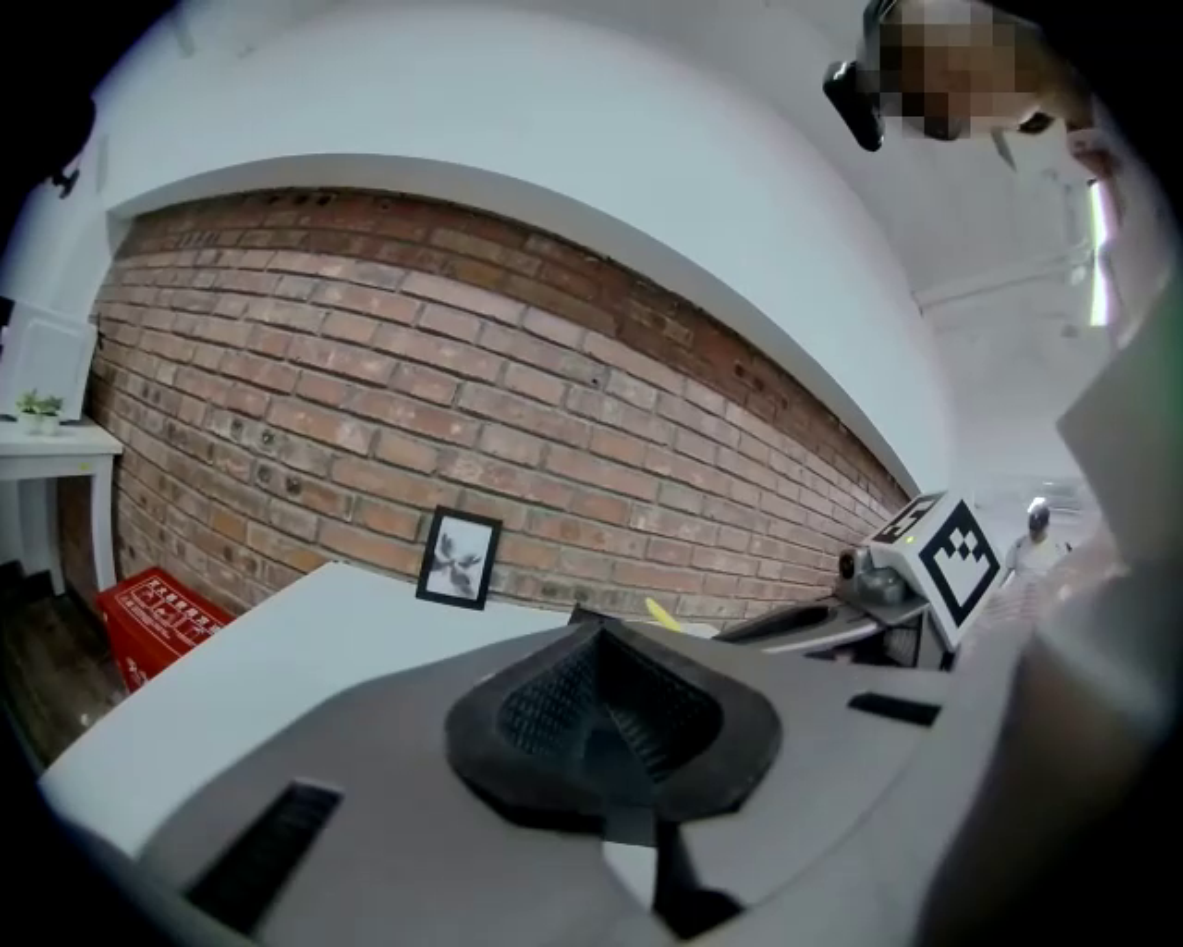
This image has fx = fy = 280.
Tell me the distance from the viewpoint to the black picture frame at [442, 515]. 41.4 cm.
